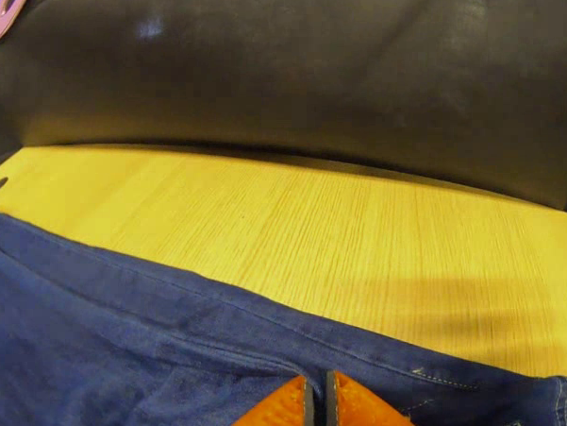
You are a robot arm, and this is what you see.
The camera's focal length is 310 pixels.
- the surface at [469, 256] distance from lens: 22 cm
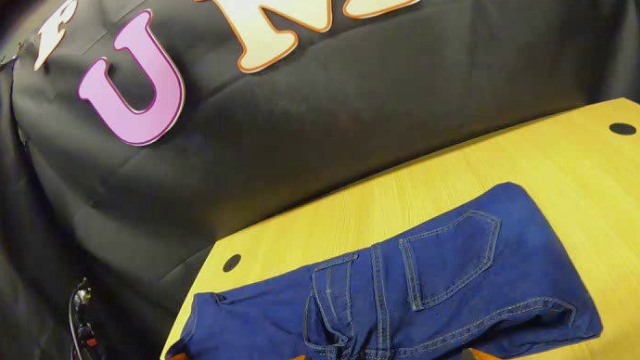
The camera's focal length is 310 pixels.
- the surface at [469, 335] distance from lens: 21 cm
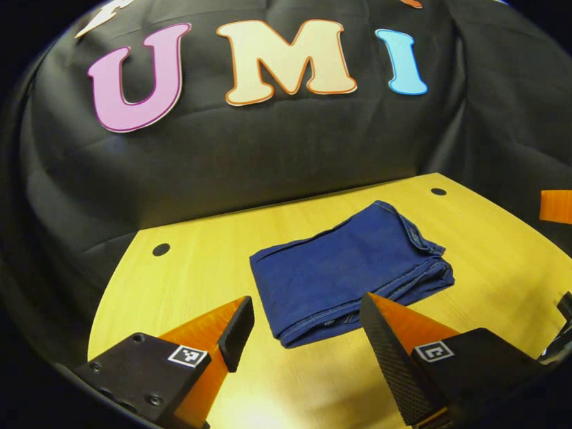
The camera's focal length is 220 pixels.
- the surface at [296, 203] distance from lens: 61 cm
